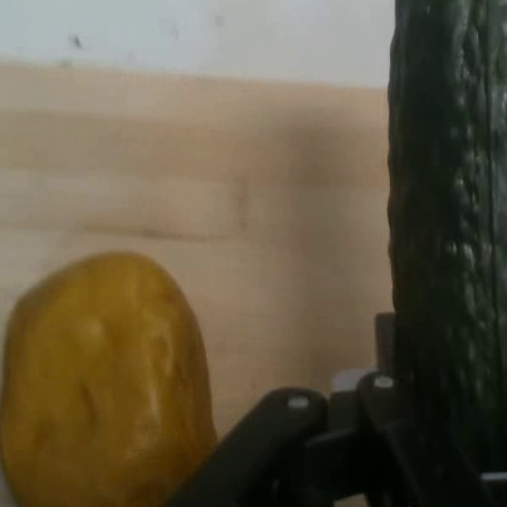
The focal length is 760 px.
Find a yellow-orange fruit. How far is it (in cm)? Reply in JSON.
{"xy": [103, 384], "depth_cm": 21.0}
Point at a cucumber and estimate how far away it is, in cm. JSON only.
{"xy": [468, 214], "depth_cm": 15.1}
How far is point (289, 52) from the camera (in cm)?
33.6
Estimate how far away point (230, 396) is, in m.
0.258
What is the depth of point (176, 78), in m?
0.302
